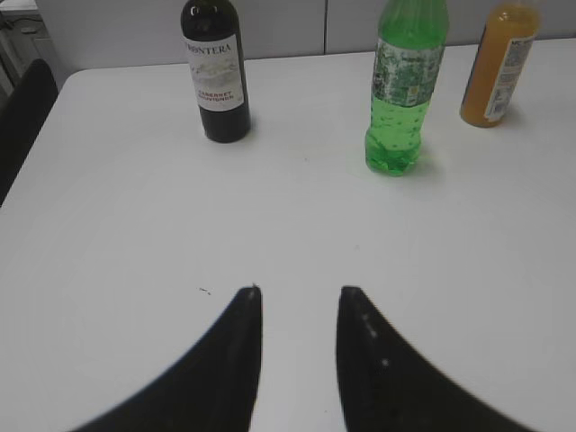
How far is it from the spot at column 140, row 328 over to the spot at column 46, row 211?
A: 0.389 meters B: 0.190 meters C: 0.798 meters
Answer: B: 0.190 meters
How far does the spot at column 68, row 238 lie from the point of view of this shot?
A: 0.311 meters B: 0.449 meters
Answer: B: 0.449 meters
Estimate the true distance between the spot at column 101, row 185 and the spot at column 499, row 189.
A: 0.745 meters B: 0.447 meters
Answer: B: 0.447 meters
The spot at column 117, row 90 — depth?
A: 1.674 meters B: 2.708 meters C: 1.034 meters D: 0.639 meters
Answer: D: 0.639 meters
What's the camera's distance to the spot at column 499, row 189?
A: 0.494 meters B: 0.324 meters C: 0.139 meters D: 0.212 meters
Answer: A: 0.494 meters
